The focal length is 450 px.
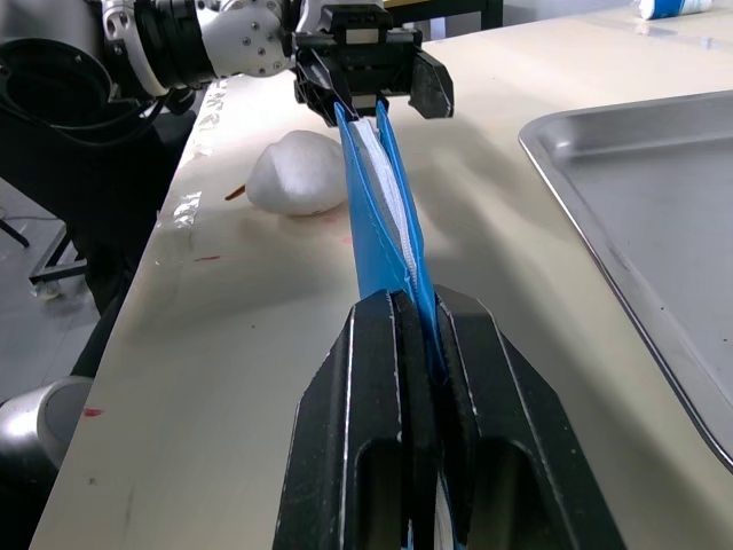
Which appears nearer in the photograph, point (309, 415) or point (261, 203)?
point (309, 415)

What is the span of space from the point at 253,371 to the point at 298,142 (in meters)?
0.140

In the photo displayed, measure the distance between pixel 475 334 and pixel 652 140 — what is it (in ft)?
1.013

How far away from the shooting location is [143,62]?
11.63 inches

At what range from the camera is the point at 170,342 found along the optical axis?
219mm

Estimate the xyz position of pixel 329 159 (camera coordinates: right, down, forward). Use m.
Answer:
(-0.023, -0.065, 0.266)

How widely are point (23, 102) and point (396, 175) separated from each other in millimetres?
281

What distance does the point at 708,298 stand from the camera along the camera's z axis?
0.616 ft

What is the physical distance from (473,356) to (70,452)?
18.2 cm

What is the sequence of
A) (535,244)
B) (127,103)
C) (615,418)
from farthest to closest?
(127,103) > (535,244) > (615,418)

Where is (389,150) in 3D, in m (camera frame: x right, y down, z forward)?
(0.007, -0.036, 0.134)

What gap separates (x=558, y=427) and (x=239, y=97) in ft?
1.955

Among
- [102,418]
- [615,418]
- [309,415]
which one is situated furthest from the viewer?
[102,418]

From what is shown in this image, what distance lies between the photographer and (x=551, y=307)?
0.647 feet

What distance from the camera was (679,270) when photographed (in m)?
0.203

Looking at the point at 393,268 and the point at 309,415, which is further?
the point at 393,268

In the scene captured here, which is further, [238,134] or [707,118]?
[238,134]

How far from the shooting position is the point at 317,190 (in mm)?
263

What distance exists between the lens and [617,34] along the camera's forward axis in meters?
0.564

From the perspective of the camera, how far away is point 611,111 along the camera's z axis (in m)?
0.300

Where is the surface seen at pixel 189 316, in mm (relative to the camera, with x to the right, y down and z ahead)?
(-93, 24, 233)

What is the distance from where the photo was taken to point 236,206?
322mm

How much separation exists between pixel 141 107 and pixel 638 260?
0.347m
